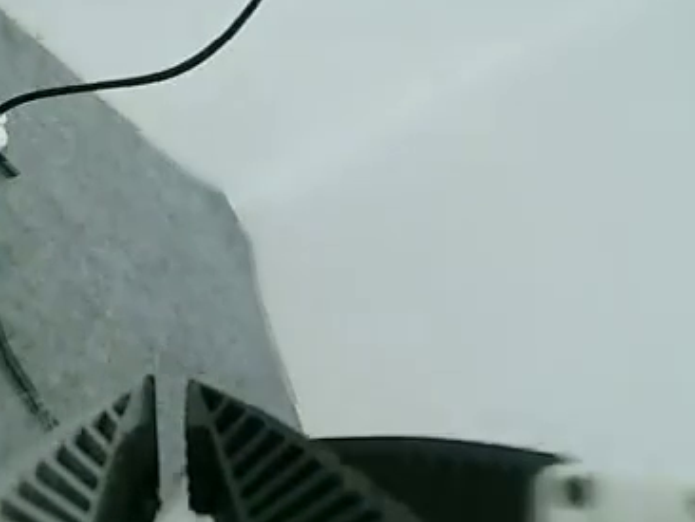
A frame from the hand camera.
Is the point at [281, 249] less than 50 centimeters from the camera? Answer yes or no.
no

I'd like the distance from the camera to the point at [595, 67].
74.8 centimeters

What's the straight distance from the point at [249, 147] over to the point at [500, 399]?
30.0 centimeters

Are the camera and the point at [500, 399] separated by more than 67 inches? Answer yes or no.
no

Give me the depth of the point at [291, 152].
78.3 centimeters

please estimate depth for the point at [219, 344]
61.9 centimeters

